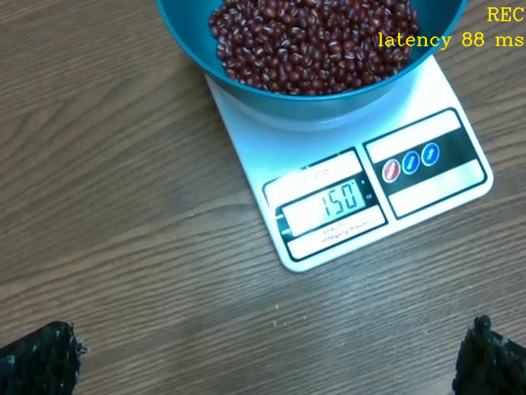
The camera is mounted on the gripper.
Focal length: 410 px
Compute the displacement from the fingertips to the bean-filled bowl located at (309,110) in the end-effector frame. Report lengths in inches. right by 0.7, up by 0.9, forward by 5.5
